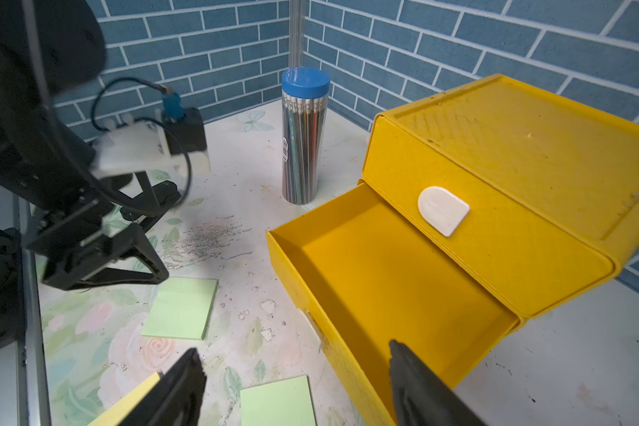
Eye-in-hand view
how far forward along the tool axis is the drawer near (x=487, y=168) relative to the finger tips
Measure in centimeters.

12.6 centimeters.

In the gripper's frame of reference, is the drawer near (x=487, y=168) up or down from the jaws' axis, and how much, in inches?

1.2 inches up.

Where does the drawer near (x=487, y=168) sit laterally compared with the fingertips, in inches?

5.8 inches to the right.

